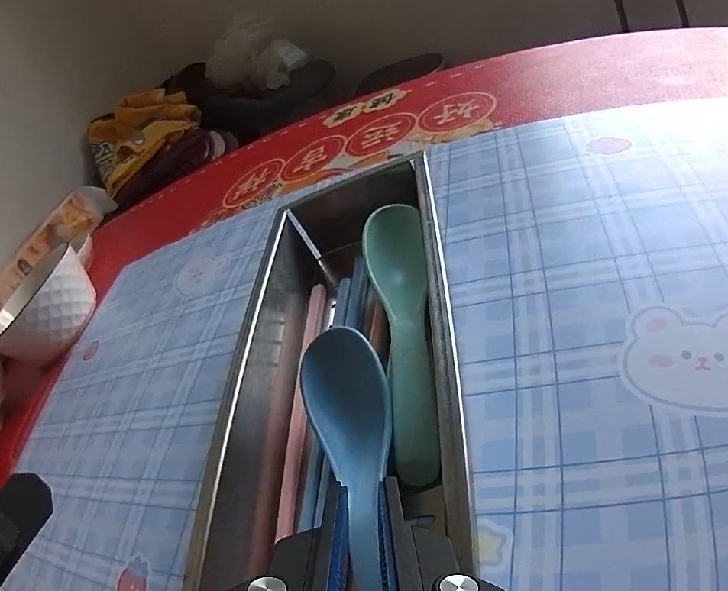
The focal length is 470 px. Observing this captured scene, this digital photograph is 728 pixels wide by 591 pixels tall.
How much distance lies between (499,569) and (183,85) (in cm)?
117.1

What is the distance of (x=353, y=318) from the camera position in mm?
236

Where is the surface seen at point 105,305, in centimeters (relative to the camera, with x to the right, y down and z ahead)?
(-27.6, 0.1, 45.3)

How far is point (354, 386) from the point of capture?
0.178m

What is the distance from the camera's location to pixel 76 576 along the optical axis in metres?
0.201

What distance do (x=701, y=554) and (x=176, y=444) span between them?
9.94 inches

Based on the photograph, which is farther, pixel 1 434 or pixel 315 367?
pixel 1 434

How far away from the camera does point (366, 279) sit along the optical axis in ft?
0.839

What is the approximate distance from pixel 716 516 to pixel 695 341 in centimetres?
7.1

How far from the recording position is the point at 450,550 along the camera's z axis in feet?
0.273

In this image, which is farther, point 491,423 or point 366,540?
point 491,423

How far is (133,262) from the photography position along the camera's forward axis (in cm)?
50.1

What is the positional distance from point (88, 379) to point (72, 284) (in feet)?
0.432

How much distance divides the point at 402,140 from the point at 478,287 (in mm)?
210

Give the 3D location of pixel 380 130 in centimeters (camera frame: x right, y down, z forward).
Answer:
(1.5, -15.7, 43.0)

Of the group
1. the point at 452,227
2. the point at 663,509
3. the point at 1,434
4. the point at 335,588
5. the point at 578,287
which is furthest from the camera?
the point at 1,434

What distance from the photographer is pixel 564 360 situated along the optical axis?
0.173 metres

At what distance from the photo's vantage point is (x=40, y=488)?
0.117 meters

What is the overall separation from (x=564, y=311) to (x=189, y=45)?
53.62 inches

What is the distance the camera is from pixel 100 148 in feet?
3.016

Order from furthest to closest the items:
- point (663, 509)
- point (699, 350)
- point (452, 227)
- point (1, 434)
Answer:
point (1, 434) > point (452, 227) > point (699, 350) > point (663, 509)

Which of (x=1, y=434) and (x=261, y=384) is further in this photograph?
(x=1, y=434)

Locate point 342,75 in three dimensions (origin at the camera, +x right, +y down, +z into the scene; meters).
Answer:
(-0.055, -0.605, 1.188)
